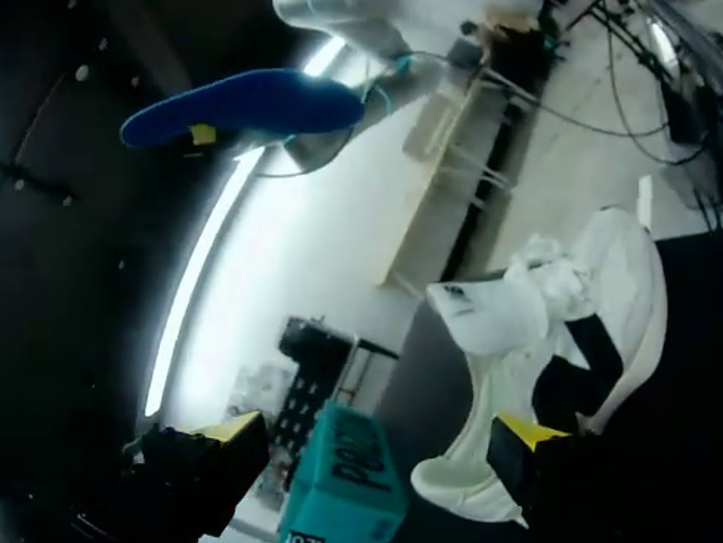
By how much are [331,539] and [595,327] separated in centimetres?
47.9

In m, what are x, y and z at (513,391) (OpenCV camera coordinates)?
(0.098, 0.076, 0.174)

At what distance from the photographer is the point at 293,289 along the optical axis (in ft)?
10.303

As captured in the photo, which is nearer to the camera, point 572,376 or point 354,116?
point 572,376

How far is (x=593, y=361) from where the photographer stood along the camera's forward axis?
0.160 meters

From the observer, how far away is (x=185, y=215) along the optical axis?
2992 millimetres

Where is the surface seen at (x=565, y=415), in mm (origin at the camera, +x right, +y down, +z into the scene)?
(131, 90, 154)

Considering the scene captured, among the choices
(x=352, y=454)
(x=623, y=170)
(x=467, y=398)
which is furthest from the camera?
(x=623, y=170)

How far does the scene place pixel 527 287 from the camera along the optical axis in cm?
20.0

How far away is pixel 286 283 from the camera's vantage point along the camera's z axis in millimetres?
3146

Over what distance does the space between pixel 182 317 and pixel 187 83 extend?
2256 millimetres

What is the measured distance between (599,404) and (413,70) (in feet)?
2.478

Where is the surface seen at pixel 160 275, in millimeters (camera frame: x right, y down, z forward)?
(-2238, -3, 2961)

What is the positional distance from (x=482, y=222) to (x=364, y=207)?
1.266 m

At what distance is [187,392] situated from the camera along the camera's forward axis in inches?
119.06

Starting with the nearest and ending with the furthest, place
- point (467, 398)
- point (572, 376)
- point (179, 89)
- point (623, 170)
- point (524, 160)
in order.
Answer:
point (572, 376), point (467, 398), point (623, 170), point (179, 89), point (524, 160)

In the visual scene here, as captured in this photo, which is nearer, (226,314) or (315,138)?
(315,138)

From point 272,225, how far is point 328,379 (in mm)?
1680

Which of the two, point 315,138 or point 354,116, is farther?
point 315,138

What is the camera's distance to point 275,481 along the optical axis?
276.8cm

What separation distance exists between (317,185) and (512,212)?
1999mm

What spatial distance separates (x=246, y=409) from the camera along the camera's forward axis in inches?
117.09

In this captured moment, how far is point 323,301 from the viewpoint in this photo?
3.134 meters
